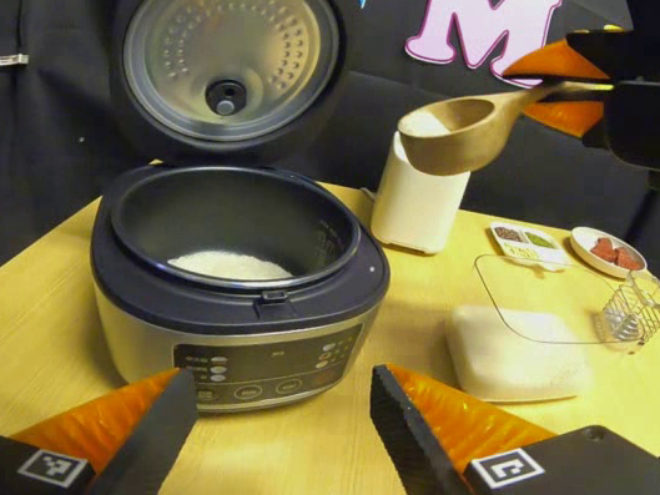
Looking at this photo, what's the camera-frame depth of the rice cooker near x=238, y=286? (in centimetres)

24.2

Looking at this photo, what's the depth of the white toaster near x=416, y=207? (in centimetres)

59.3

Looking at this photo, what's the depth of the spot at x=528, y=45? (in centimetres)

71.1

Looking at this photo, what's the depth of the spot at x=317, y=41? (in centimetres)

33.1

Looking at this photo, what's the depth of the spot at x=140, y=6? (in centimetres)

24.6

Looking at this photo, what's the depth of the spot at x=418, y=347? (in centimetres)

44.1

